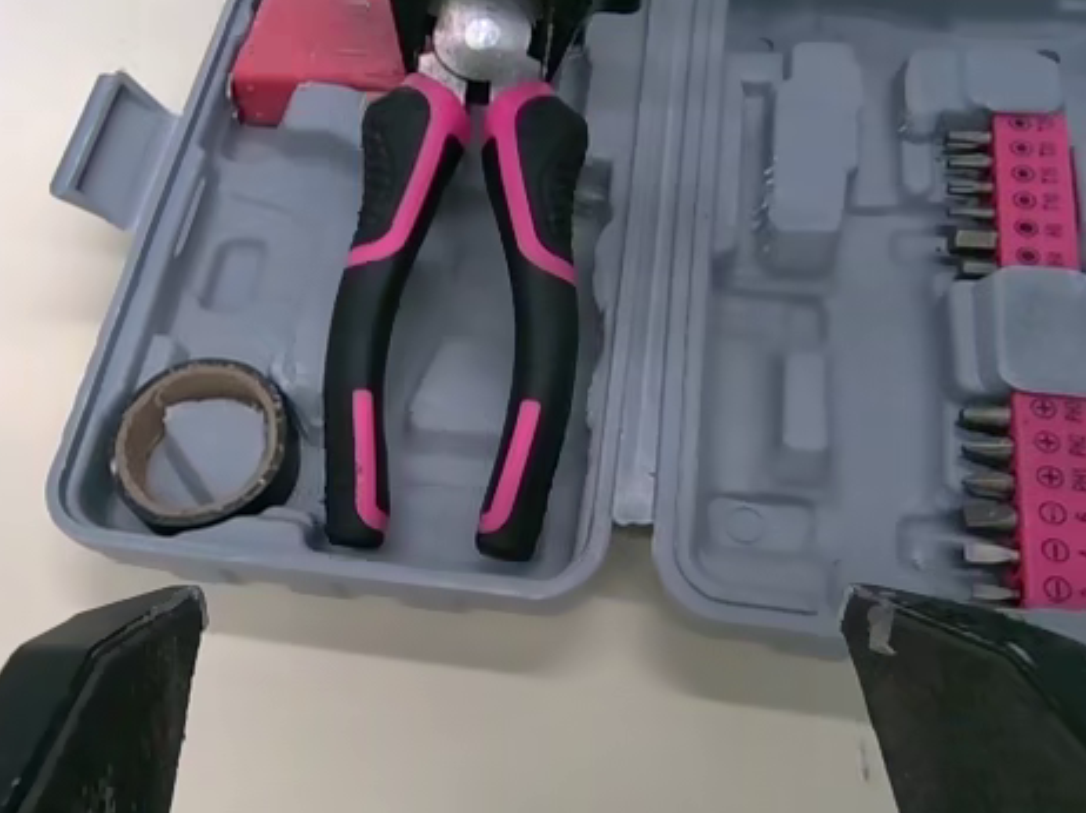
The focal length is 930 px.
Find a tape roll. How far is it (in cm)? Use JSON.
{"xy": [203, 381], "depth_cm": 21.1}
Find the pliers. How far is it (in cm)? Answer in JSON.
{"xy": [480, 55], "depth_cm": 19.5}
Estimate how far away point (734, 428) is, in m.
0.200
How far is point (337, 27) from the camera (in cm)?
24.4
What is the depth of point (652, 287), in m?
0.203
